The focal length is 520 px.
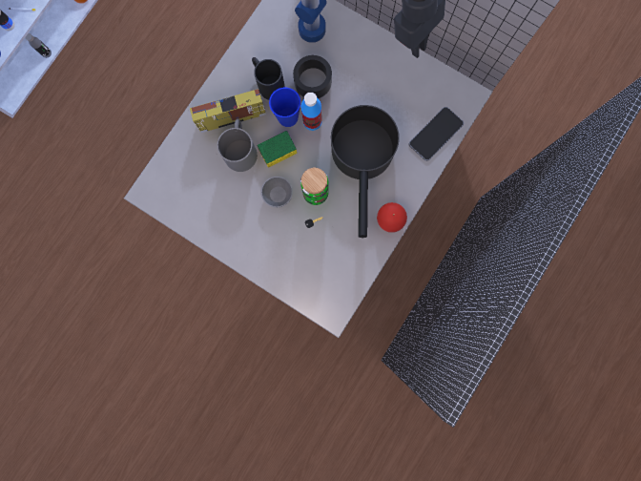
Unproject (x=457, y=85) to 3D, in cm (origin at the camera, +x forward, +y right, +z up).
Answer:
(139.8, 36.9, 41.8)

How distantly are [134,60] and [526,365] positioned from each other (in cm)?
210.4

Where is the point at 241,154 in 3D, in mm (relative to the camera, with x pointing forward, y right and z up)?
(1379, -209, 230)

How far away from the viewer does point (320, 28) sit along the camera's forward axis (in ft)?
4.559

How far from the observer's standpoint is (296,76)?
1.359m

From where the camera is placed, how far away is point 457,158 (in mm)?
2204

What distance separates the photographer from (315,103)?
1245mm

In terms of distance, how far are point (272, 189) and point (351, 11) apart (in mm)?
544

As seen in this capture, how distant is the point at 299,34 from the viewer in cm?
141.6

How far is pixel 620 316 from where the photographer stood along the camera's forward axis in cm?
210.4

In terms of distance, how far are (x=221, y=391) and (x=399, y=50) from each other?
145.2 cm

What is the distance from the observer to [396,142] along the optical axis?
4.299ft

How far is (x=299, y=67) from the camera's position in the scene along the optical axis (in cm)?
136.5

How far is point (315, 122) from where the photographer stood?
1.333 meters

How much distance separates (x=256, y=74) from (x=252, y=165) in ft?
0.757

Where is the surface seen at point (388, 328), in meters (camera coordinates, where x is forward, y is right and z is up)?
(2.114, 0.278, -0.360)

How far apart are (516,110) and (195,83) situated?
4.586 ft

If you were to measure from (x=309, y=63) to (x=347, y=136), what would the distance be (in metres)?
0.221
